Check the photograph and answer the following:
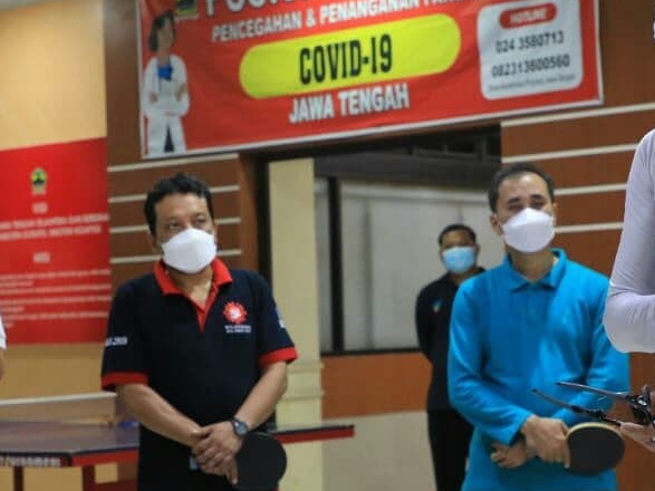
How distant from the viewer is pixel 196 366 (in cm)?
393

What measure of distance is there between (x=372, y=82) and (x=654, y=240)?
236 inches

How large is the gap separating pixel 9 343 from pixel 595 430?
6.73 meters

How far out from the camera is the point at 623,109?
7.06 m

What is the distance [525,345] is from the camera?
13.2 ft

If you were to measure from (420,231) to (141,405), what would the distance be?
7.70 meters

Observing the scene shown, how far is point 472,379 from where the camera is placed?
13.4 ft

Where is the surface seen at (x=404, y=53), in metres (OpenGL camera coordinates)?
(0.42, 1.04, -7.90)

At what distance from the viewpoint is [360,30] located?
26.6 ft

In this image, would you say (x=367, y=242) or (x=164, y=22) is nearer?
(x=164, y=22)

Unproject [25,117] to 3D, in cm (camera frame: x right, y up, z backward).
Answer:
(-205, 86, -995)

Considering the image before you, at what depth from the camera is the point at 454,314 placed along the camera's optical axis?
420 centimetres

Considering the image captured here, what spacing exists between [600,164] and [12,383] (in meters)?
4.65

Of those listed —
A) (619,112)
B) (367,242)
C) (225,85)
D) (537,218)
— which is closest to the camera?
(537,218)

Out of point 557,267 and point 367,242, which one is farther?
point 367,242

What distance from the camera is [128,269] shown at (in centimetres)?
920

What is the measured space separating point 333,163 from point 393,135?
2400 millimetres

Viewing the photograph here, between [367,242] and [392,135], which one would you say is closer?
[392,135]

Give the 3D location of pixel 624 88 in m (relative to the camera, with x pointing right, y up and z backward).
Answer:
(1.45, 0.76, -7.05)

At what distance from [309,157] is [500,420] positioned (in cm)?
500

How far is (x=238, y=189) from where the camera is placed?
868 centimetres

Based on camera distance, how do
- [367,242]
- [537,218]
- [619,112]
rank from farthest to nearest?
[367,242] > [619,112] > [537,218]

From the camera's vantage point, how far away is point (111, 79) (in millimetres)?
9277
